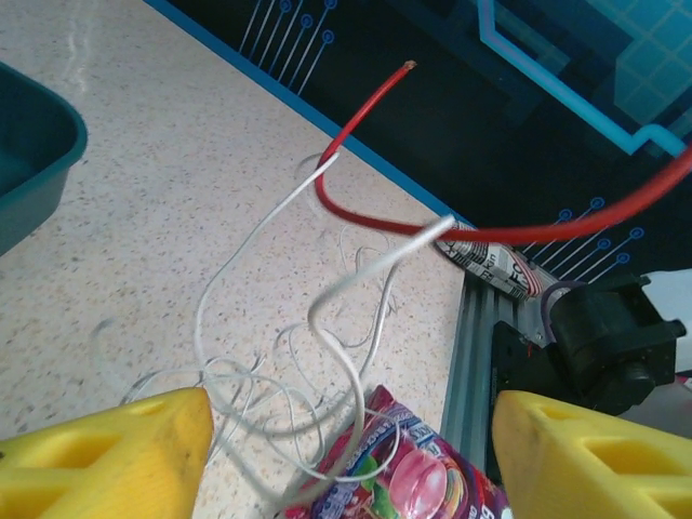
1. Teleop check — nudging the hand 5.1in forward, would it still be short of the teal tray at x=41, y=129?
yes
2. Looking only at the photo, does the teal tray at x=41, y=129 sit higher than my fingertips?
yes
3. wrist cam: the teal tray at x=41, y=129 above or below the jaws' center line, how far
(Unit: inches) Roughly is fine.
up 1
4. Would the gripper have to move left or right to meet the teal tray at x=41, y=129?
left
